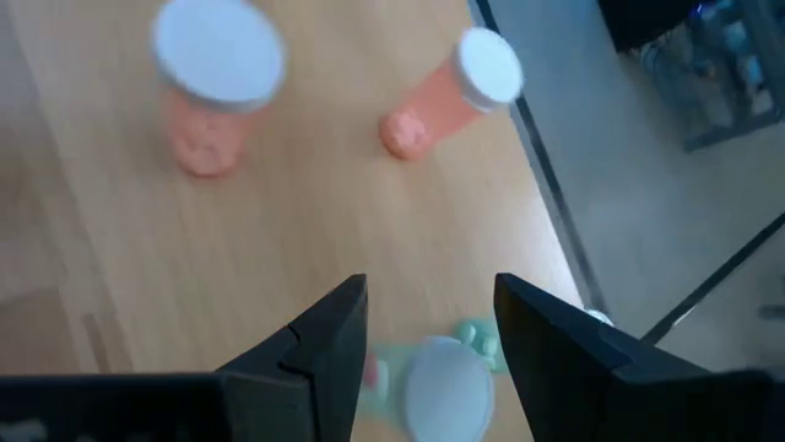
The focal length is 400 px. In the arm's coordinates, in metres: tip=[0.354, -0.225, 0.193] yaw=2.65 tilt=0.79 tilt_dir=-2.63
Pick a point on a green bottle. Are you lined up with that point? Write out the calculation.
Green bottle: at (437, 383)
Where the gripper would land, going straight down: (358, 303)
Gap right in the image ~ -0.004 m
Gap up in the image ~ -0.024 m
Image right, in the arm's axes = (cos(yaw), sin(yaw)) = (cos(2.65), sin(2.65)) = (-0.882, 0.472)
Image up, in the arm's axes = (-sin(yaw), cos(yaw)) = (-0.472, -0.882)
Move = gap right * image right + gap up * image up = -0.004 * (-0.882, 0.472) + (-0.024) * (-0.472, -0.882) = (0.015, 0.019) m
New position = tip + move = (0.354, -0.225) + (0.015, 0.019) = (0.369, -0.206) m
Length of the move = sqrt(0.015**2 + 0.019**2) = 0.024 m
Lined up (within 0.02 m)? 0.024 >= 0.02, so no
